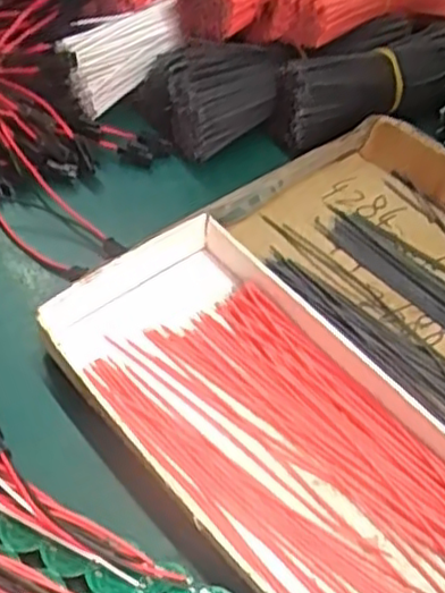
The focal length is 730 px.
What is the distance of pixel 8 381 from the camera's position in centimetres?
29.0

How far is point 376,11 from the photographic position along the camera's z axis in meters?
0.406

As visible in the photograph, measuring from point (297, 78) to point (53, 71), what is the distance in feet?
0.396

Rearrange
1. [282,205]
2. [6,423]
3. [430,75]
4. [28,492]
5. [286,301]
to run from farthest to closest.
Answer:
[430,75], [282,205], [286,301], [6,423], [28,492]

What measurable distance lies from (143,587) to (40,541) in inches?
1.57

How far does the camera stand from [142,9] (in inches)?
14.94

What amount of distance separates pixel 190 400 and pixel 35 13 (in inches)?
8.86

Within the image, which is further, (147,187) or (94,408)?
(147,187)

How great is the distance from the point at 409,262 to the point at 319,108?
9.4 cm

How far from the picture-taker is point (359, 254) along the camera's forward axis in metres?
0.341

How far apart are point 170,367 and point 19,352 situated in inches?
2.48

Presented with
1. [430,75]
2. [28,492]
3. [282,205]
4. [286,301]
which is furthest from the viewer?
[430,75]

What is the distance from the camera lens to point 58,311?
294mm

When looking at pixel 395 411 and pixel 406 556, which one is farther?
pixel 395 411

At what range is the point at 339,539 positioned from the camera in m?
0.262

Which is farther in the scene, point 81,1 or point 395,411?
point 81,1

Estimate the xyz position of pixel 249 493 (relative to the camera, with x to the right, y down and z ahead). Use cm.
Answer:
(1.0, 7.4, 26.9)

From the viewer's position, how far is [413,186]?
36.9 cm

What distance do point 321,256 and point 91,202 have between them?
0.388 ft

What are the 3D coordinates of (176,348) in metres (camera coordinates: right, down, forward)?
(-0.019, 0.022, 0.307)

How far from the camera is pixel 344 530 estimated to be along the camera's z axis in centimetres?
26.5

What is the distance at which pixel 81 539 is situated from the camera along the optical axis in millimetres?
248

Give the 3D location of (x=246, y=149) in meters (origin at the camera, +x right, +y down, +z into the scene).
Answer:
(0.013, -0.078, 0.394)
